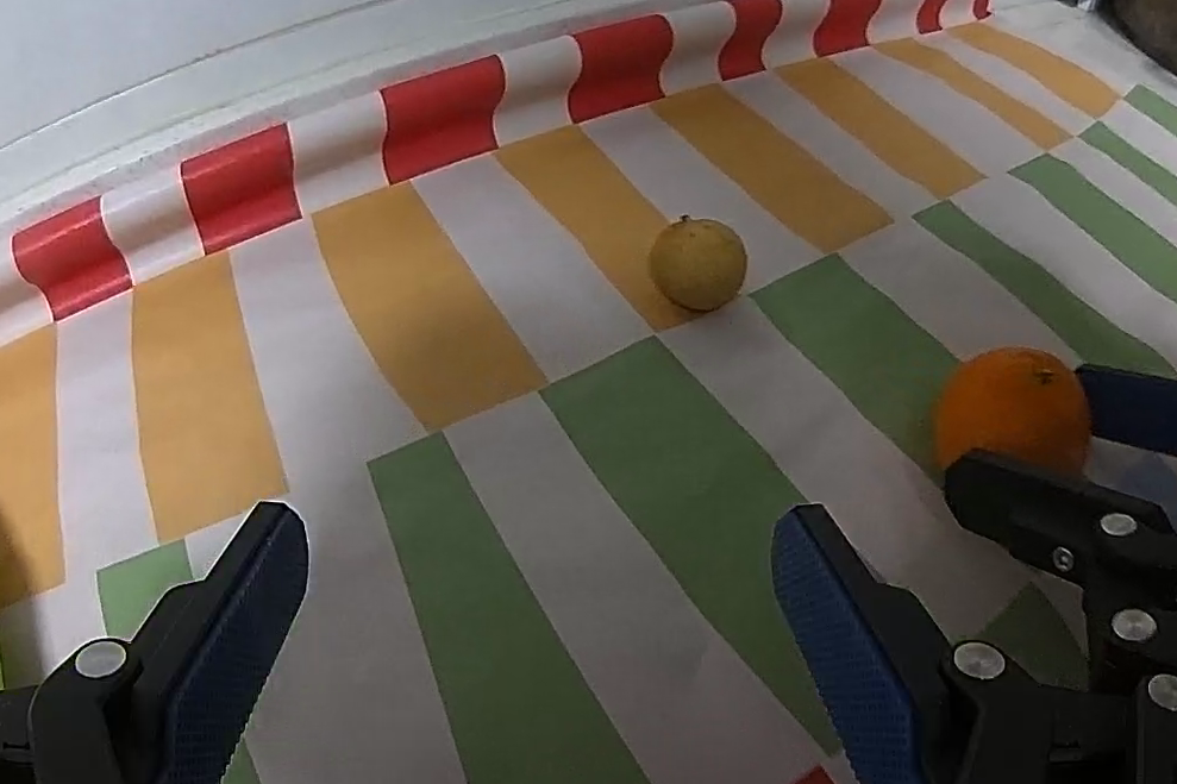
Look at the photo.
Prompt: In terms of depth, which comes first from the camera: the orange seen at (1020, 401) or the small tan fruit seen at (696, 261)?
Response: orange

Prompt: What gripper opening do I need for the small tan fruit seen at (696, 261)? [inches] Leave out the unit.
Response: 1.1

